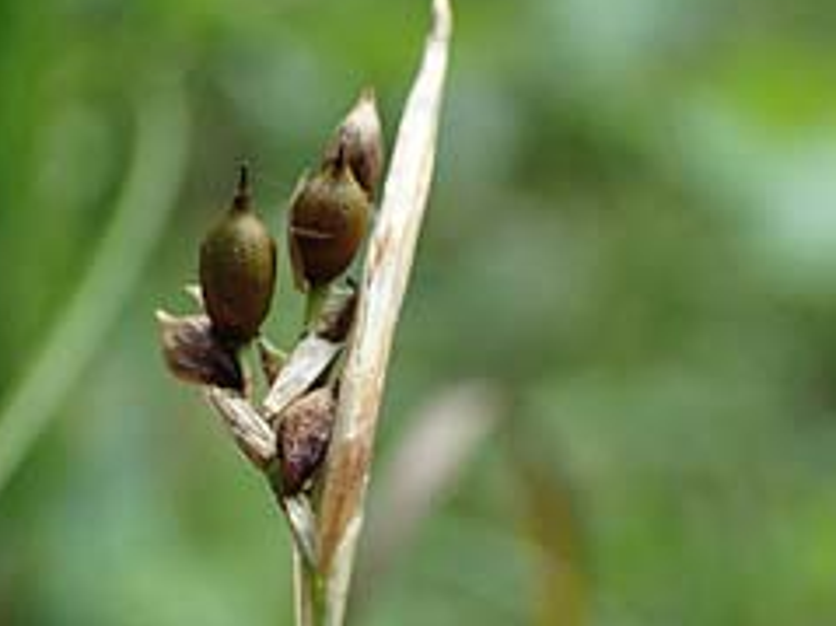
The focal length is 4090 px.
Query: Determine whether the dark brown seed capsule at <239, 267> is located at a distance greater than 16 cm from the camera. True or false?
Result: False
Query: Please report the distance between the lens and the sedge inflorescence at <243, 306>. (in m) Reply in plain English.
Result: The sedge inflorescence at <243, 306> appears at a camera distance of 0.105 m.
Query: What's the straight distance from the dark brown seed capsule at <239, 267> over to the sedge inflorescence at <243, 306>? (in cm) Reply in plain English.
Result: The distance separating the dark brown seed capsule at <239, 267> and the sedge inflorescence at <243, 306> is roughly 0.1 cm.
